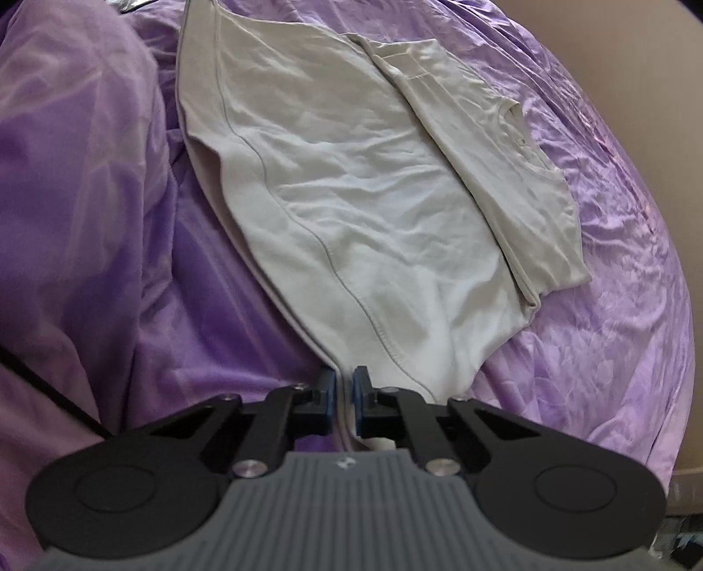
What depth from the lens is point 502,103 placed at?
49.9 centimetres

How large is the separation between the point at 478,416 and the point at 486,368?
0.763ft

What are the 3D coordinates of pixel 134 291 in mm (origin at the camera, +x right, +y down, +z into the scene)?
(-90, -2, 118)

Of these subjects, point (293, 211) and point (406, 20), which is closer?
point (293, 211)

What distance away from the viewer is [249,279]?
7.09 inches

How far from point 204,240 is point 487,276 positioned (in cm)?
28.9

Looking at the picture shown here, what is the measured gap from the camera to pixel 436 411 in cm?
8.5

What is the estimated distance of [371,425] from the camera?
8.9 centimetres

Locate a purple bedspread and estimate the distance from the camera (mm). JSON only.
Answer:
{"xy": [615, 264], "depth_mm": 498}

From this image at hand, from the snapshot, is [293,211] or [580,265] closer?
[293,211]

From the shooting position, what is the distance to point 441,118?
0.43 m

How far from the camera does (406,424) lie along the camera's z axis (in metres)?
0.07

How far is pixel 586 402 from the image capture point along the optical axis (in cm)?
35.7

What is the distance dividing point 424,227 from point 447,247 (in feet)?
0.11

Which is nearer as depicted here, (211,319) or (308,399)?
(308,399)

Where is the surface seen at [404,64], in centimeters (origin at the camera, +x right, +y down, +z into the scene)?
(9.1, -37.6, 43.4)

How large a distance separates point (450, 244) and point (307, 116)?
20.7 cm

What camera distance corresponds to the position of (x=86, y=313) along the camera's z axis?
9.4 cm
